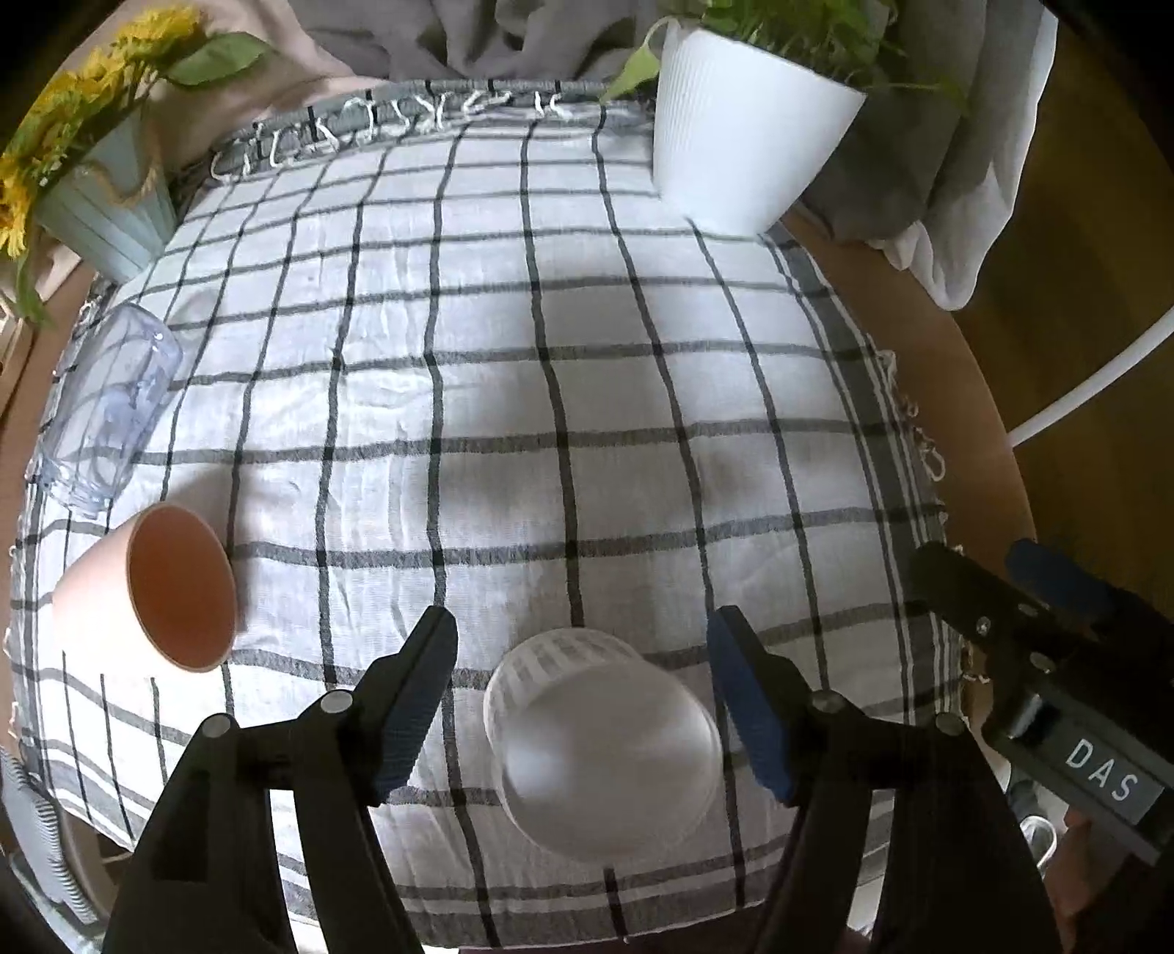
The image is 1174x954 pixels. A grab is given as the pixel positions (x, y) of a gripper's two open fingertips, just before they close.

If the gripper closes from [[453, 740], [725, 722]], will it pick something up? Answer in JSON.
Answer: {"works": true}

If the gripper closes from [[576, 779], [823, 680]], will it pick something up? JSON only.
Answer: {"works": false, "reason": "finger_hits_object"}

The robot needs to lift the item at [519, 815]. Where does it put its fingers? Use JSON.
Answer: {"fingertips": [[483, 804], [694, 669]]}

